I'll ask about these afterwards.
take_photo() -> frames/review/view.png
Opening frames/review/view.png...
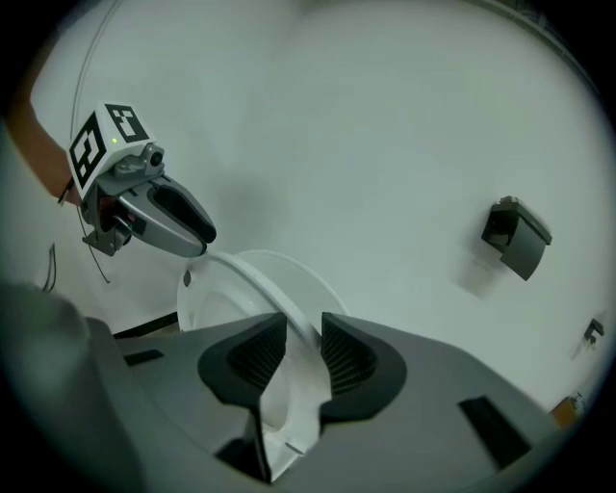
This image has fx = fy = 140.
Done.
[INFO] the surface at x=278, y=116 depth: 366 mm
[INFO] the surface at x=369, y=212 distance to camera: 298 mm
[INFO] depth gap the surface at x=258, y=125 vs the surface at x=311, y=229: 56 mm
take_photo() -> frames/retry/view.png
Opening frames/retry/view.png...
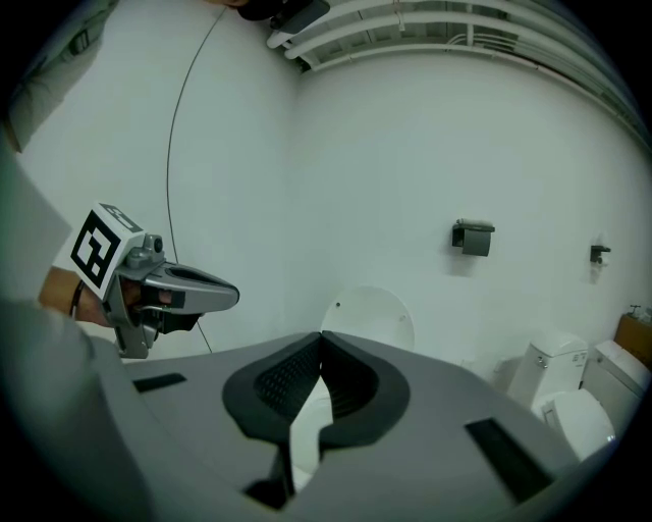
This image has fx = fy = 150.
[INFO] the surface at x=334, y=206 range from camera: 902 mm
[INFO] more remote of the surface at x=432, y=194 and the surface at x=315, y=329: the surface at x=315, y=329
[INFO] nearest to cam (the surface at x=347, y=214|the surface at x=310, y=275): the surface at x=347, y=214
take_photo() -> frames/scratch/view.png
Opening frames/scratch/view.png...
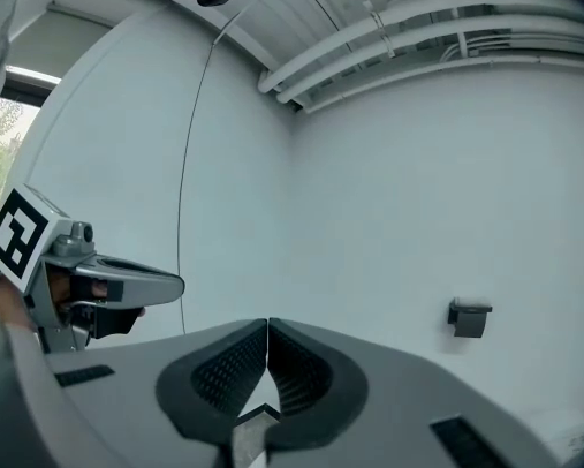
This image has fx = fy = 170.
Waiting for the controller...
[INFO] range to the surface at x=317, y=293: 1074 mm
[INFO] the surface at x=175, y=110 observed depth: 676 mm
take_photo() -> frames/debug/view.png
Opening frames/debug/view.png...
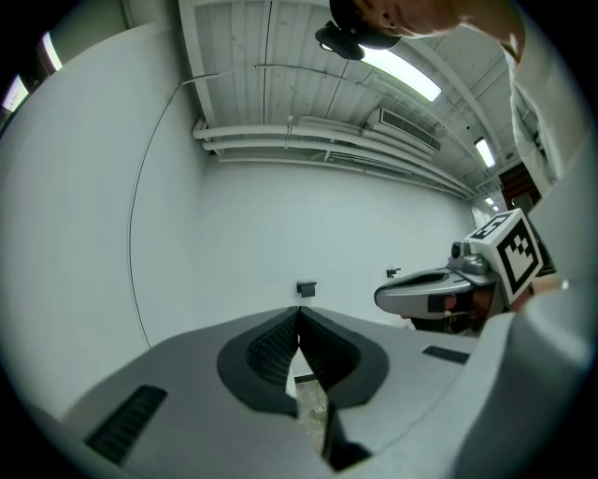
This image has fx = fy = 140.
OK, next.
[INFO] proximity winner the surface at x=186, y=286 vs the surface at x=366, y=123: the surface at x=186, y=286
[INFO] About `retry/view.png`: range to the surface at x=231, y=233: 729 mm
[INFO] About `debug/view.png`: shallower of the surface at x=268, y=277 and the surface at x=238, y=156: the surface at x=268, y=277
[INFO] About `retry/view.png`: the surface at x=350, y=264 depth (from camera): 874 mm
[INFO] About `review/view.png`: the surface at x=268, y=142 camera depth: 364 mm
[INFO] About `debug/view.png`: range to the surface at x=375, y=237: 1658 mm
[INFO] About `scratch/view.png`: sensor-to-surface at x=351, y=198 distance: 1071 mm
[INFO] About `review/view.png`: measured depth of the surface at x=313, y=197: 326 mm
